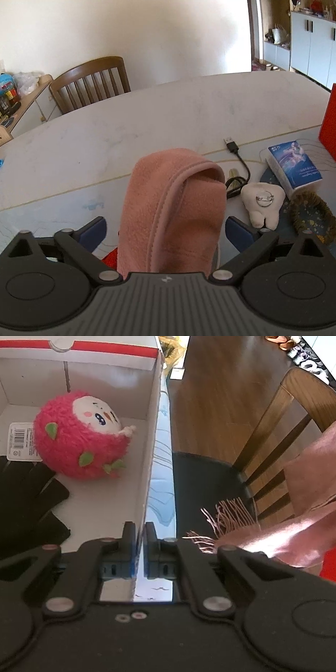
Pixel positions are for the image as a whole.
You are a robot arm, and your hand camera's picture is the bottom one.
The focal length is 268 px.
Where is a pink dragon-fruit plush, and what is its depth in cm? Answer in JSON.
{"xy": [83, 436], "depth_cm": 22.7}
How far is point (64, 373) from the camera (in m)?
0.289
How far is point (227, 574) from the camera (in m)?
0.076
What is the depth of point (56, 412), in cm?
23.4
